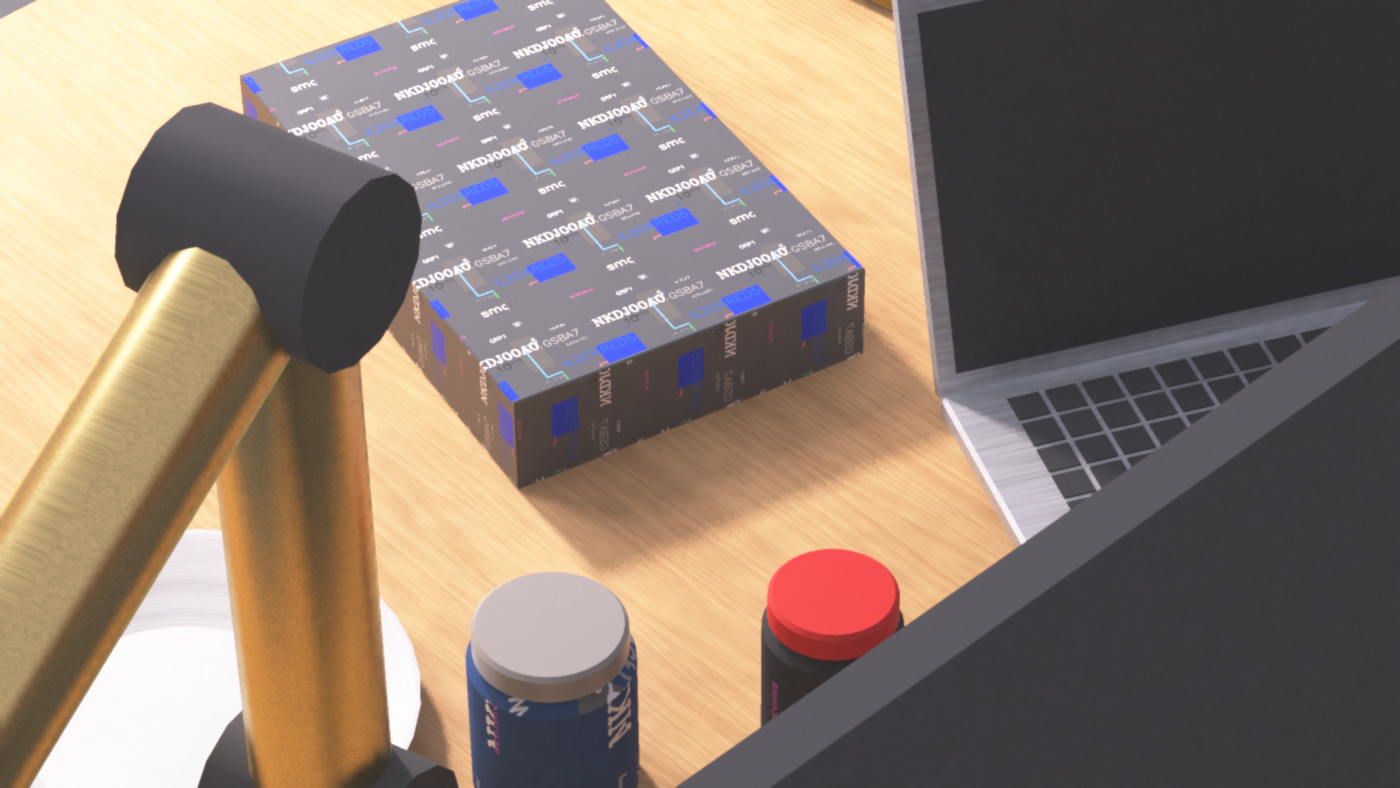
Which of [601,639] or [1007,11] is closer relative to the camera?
[601,639]

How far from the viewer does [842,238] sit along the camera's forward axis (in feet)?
6.75

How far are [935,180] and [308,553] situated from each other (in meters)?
0.52

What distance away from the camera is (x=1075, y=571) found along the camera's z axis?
1307 mm

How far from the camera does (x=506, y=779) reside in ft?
5.69

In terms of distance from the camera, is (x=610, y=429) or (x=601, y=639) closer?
(x=601, y=639)

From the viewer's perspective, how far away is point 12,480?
1927mm

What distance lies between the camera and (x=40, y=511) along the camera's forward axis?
1.35 m

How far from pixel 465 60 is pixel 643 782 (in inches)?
18.23

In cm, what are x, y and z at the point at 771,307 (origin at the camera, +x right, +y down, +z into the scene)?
(3.4, -4.1, 193.6)

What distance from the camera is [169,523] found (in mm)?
1371

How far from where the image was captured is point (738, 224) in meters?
1.98

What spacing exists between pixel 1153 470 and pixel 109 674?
0.64 m

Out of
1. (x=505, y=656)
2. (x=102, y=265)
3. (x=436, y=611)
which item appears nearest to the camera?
(x=505, y=656)

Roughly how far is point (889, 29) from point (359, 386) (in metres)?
0.79

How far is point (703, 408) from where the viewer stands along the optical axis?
1.95 meters

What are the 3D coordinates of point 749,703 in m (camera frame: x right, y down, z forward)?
(0.022, 0.137, 1.814)

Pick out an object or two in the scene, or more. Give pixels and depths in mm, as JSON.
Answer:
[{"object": "box", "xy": [573, 227], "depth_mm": 1979}]
